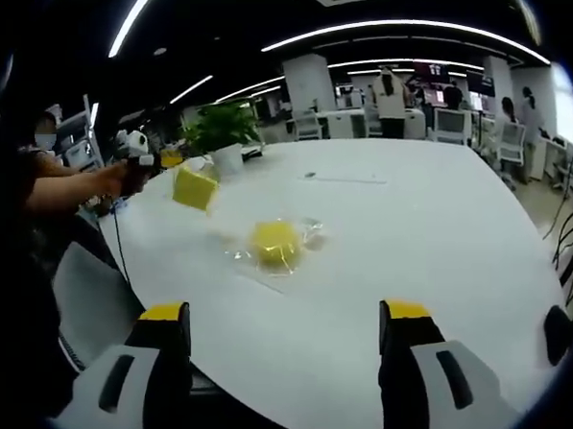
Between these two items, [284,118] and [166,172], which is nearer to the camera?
[166,172]

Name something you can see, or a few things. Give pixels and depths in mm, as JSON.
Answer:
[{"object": "plant pot", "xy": [229, 160], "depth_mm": 866}, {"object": "lifted block", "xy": [194, 187], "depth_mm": 358}, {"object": "table", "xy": [436, 238], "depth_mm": 286}, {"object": "round yellow block", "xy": [275, 244], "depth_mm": 323}]

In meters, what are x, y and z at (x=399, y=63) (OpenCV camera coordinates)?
(3.330, -4.411, 4.004)

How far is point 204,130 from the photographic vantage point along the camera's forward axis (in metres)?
0.78

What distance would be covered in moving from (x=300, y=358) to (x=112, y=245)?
0.75m

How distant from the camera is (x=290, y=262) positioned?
0.33 m

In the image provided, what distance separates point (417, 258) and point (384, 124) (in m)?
2.61

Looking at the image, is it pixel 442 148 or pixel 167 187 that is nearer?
pixel 442 148

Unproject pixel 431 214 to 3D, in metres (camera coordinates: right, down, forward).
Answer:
(0.301, 0.000, 0.344)

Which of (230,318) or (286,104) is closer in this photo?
(230,318)

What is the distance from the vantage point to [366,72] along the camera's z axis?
452.6 cm

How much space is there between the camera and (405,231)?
1.065 ft

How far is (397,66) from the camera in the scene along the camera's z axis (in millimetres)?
4089

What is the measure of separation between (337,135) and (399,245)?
3012 mm

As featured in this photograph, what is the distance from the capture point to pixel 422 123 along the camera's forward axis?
7.055 feet

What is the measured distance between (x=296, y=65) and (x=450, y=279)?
578.5 centimetres

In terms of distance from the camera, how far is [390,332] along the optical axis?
2.92 inches

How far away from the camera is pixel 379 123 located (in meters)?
2.54
